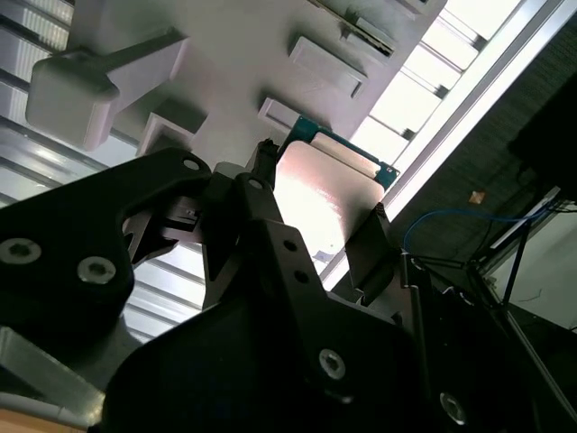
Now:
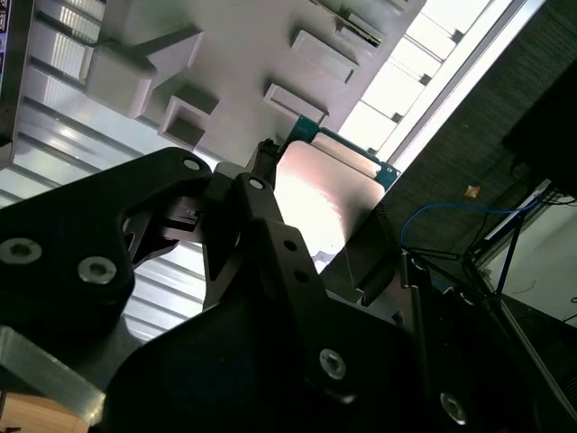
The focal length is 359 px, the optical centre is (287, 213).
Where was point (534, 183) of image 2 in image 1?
[541, 190]
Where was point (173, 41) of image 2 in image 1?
[148, 52]
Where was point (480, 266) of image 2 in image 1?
[484, 274]
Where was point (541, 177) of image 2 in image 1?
[549, 184]
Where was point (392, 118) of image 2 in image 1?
[404, 135]
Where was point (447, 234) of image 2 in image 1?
[451, 241]
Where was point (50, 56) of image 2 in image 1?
[13, 66]
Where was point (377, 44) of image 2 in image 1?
[389, 53]
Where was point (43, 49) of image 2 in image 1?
[6, 58]
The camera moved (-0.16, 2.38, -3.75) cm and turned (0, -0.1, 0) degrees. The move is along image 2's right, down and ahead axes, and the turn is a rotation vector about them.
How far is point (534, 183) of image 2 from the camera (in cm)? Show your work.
Same point in image 1: (541, 190)
Lens distortion: small
Corrected for the turn = (541, 190) rotated by (0, 0.1, 0) degrees = (542, 190)
Shift in x = 542 - 534 = 8 px, too small to triangulate
Depth by eye ≈ 119.5 cm
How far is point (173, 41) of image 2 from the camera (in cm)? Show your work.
Same point in image 1: (148, 52)
Lens distortion: small
Corrected for the turn = (148, 52) rotated by (0, 0.1, 0) degrees = (149, 52)
Shift in x = 149 - 173 = -24 px
Pixels from centre = 149 - 287 = -138 px
Depth = (focal length · move right - pixels from centre · move ahead) / shift = (359 · (-0.16) - (-138) · (-3.75)) / (-24) = (-57.44 - 517.5) / (-24) = -574.94 / (-24) = 24.0 cm
